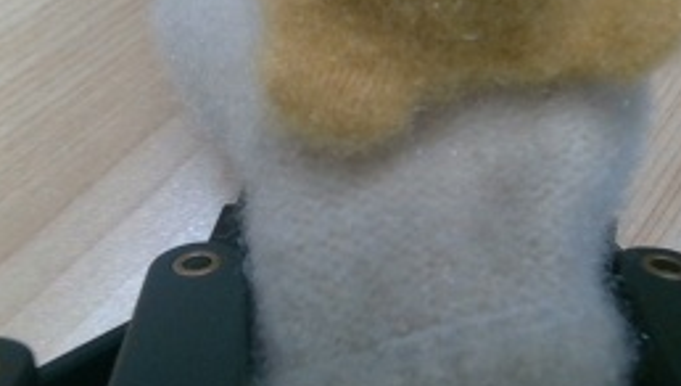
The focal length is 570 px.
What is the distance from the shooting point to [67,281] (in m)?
0.128

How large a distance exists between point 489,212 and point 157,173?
0.091m

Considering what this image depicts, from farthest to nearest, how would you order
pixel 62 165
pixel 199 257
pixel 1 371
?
pixel 62 165 → pixel 199 257 → pixel 1 371

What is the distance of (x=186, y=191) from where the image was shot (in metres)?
0.136

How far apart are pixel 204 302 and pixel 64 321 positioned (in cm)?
6.9

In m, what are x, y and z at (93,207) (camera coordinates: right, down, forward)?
(-0.056, 0.003, 0.133)

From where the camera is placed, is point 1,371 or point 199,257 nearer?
point 1,371

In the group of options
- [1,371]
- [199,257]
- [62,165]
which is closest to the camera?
[1,371]

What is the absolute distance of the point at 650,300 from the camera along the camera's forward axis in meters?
0.071

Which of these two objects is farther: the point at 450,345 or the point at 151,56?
the point at 151,56

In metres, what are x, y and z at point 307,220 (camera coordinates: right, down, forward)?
(-0.004, 0.004, 0.073)

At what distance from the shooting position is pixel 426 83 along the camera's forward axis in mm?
70

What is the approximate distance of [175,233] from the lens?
0.132 metres

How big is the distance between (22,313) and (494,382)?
105 mm

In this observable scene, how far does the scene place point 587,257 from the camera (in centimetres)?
7.3

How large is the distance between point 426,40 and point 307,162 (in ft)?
0.069

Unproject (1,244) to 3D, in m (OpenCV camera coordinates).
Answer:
(-0.075, 0.011, 0.129)

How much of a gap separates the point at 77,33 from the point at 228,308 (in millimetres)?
104

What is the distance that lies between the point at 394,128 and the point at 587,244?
2.9 centimetres

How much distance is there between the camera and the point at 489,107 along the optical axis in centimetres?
7.1

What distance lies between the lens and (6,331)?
124 millimetres

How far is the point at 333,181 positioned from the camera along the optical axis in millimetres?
72

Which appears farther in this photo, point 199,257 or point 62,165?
point 62,165
